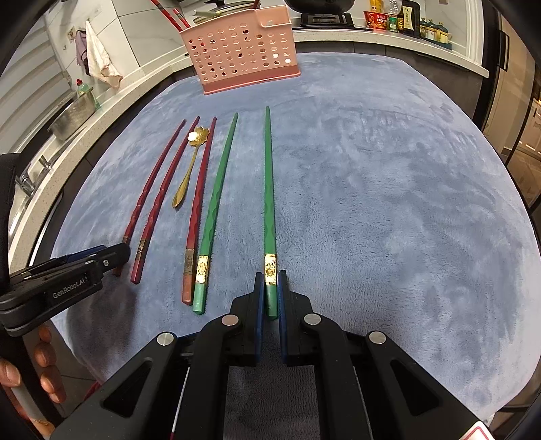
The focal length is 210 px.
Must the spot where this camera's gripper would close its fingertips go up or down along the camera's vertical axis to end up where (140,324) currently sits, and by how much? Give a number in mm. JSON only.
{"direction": "down", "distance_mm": 38}

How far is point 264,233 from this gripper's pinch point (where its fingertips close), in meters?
0.035

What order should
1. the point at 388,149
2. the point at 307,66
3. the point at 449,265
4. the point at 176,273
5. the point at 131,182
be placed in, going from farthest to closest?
the point at 307,66, the point at 131,182, the point at 388,149, the point at 176,273, the point at 449,265

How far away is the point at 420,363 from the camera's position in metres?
0.077

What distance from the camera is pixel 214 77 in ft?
0.976

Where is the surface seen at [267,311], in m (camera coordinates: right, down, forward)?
(-0.002, 0.048, 0.112)

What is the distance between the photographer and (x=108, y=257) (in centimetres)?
13.2

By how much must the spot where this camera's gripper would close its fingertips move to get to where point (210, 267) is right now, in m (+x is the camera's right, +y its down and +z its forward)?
(-0.043, -0.009, 0.009)

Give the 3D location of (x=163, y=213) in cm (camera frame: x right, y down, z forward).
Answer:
(-10.1, -1.3, 17.6)

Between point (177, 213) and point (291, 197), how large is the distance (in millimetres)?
101

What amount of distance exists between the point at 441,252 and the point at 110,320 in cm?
26.5

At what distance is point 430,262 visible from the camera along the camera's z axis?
0.348ft

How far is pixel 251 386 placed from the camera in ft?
0.303

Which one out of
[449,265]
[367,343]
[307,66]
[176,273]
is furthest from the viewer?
[307,66]

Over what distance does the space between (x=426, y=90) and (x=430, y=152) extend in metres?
0.209

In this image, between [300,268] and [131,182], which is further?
[131,182]

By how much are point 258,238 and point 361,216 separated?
0.238 feet

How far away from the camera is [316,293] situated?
0.116m

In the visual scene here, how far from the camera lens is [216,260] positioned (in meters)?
0.140

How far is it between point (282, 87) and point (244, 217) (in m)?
0.245

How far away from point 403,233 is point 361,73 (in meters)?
0.329

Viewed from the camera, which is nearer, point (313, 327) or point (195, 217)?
point (313, 327)

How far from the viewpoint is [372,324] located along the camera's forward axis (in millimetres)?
98

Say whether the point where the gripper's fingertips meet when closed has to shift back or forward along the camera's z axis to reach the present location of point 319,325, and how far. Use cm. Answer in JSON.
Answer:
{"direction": "back", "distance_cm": 5.9}

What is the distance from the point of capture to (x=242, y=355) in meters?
0.061

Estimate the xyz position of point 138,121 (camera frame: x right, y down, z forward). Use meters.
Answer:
(-0.303, -0.240, 0.359)
